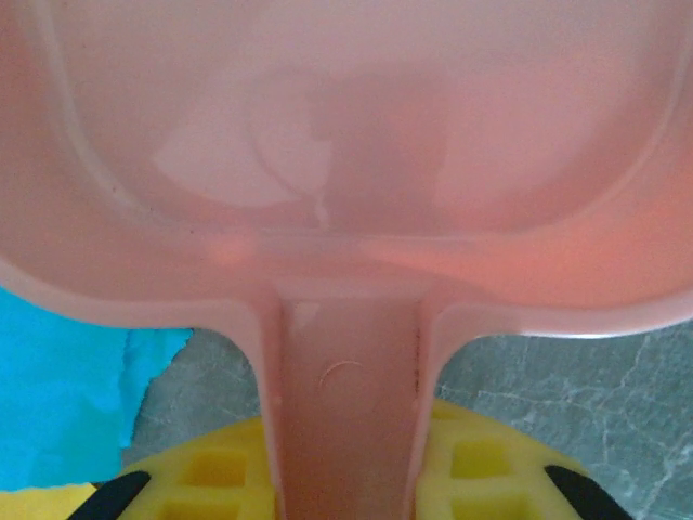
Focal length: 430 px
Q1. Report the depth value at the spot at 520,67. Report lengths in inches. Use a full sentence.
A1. The z-distance from the camera to the spot at 520,67 is 3in.

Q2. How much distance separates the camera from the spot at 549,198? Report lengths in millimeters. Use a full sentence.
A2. The distance between the lens and the spot at 549,198 is 85mm.

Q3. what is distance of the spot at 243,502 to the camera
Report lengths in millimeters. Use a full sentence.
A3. The depth of the spot at 243,502 is 59mm.

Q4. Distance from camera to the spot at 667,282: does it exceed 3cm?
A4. yes

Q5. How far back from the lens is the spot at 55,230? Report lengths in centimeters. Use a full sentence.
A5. The estimated depth of the spot at 55,230 from the camera is 7cm.

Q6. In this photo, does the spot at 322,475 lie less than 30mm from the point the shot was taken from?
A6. no

